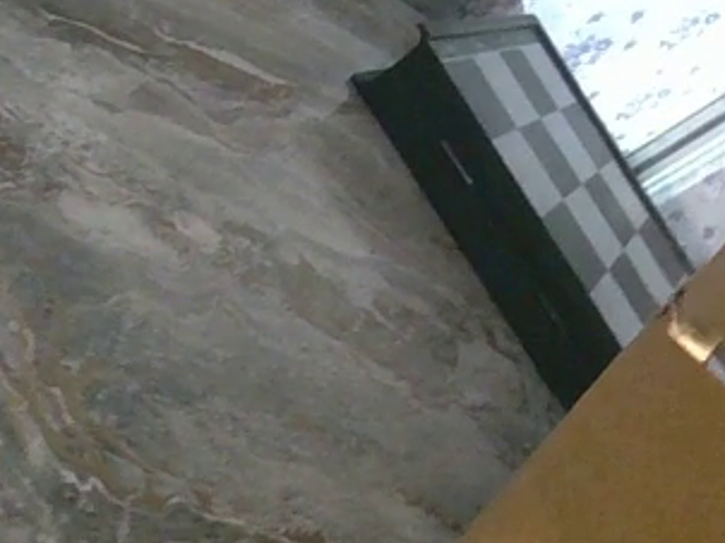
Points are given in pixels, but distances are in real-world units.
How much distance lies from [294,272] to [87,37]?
0.319ft

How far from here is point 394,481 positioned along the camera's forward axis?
30.5cm

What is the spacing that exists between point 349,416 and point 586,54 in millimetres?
425

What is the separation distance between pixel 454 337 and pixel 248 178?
11.0 centimetres

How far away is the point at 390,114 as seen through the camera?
425 millimetres

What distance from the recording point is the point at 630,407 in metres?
0.09

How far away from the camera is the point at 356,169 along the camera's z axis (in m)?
0.39

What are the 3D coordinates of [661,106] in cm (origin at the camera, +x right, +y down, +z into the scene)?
(24.4, -13.4, 75.0)

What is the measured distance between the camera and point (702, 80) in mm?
728

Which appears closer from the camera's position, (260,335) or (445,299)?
(260,335)

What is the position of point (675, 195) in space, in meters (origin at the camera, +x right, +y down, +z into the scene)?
(0.276, -0.067, 0.810)

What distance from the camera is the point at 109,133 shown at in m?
0.29

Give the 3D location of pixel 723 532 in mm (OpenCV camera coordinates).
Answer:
(32, 23, 81)

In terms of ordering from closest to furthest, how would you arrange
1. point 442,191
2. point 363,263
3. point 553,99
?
point 363,263 → point 442,191 → point 553,99

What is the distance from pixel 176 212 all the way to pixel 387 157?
0.15 m

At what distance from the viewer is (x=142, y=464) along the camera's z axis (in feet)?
0.77

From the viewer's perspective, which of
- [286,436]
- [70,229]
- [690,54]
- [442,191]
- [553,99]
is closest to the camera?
[70,229]

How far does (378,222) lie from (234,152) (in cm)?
7.5

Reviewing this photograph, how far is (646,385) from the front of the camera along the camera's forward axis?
86 millimetres

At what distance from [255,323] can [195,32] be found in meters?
0.12

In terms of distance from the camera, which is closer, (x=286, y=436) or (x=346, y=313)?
(x=286, y=436)

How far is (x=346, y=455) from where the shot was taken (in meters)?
0.29
